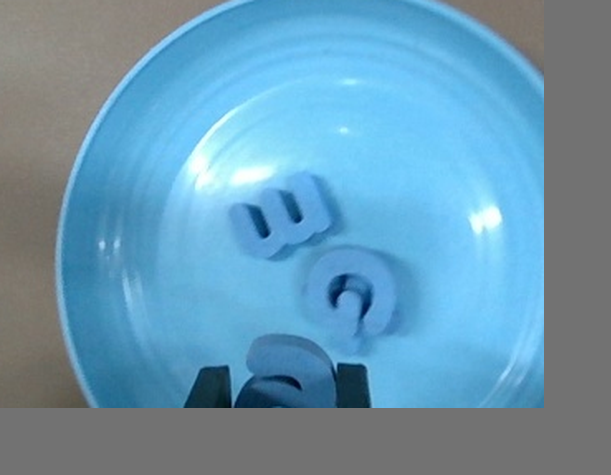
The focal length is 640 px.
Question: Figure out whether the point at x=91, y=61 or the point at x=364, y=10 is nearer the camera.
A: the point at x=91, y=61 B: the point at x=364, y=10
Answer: B: the point at x=364, y=10

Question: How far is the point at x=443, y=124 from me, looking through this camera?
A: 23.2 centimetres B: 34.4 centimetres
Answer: A: 23.2 centimetres

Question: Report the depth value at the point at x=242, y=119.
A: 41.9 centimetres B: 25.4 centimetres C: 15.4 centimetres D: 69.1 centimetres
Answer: B: 25.4 centimetres

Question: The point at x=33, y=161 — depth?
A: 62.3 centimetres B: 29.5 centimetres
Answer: B: 29.5 centimetres

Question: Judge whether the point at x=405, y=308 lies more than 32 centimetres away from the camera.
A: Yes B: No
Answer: B: No

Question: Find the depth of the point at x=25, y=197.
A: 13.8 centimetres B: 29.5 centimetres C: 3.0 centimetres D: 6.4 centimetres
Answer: B: 29.5 centimetres

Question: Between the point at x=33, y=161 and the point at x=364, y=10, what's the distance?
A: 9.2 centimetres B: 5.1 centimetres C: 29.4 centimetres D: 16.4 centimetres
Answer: D: 16.4 centimetres

